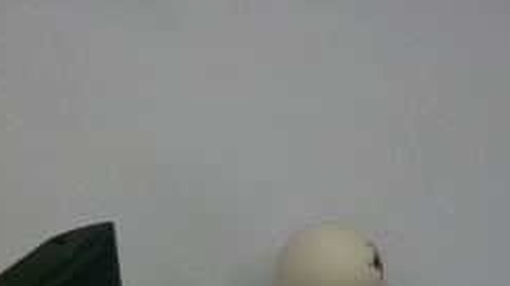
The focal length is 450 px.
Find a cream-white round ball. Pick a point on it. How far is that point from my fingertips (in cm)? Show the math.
Where the fingertips would meet: at (331, 239), depth: about 11.2 cm
Cream-white round ball: at (328, 270), depth: about 15.2 cm
Forward = object depth - fingertip depth = 15.2 - 11.2 = 4.0 cm
Right of the fingertips: about 0.2 cm
Down from the fingertips: about 1.3 cm
Straight-line distance = sqrt(forward^2 + right^2 + down^2) = sqrt(4.0^2 + 0.2^2 + 1.3^2) = 4.2 cm
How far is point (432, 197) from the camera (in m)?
0.224
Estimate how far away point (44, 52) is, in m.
0.242
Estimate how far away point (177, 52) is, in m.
0.260
